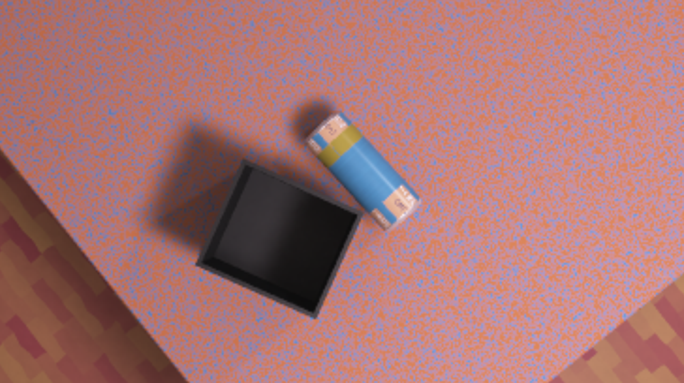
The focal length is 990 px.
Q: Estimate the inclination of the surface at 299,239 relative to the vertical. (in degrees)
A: Approximately 90°
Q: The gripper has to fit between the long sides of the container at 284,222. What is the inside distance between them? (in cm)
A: Approximately 11 cm
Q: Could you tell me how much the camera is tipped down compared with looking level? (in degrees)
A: Approximately 88°
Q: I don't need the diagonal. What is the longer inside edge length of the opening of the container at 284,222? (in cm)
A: Approximately 12 cm
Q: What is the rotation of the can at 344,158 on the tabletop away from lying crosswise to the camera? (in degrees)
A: Approximately 47°
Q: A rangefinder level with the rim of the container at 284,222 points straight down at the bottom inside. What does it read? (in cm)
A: Approximately 11 cm
